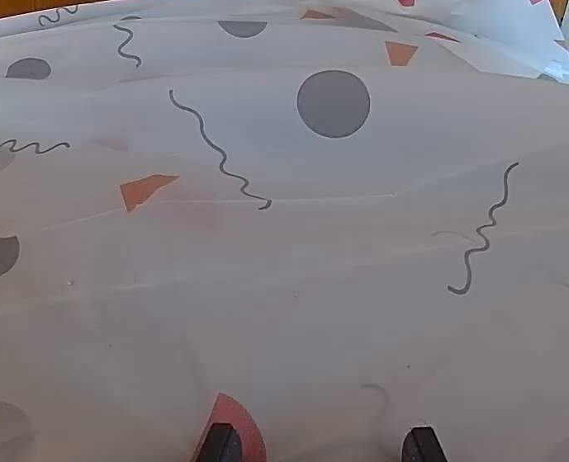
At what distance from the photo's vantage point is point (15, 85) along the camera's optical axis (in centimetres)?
26.5

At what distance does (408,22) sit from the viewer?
1.183ft

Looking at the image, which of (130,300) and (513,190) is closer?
(130,300)

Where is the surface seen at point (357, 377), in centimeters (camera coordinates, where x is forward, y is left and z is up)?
(13.7, -2.0, -4.1)

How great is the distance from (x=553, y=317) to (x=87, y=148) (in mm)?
217

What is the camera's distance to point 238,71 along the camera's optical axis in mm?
225

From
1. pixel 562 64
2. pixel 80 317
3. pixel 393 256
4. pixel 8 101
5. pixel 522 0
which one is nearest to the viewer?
pixel 80 317

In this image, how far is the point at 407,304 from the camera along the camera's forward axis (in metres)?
0.160

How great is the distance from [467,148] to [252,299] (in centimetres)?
11.7

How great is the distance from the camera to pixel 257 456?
11.6cm

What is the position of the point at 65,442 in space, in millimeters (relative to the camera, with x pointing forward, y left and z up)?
(116, 58, -53)

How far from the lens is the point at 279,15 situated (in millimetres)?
393

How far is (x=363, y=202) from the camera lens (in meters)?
0.202

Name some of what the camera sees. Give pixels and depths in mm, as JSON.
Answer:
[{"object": "patterned tablecloth", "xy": [332, 241], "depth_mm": 183}]

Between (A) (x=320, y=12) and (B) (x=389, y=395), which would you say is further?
(A) (x=320, y=12)

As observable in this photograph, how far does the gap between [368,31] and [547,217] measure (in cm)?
18.3

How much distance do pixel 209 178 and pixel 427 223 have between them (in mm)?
92

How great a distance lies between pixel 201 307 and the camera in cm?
15.5
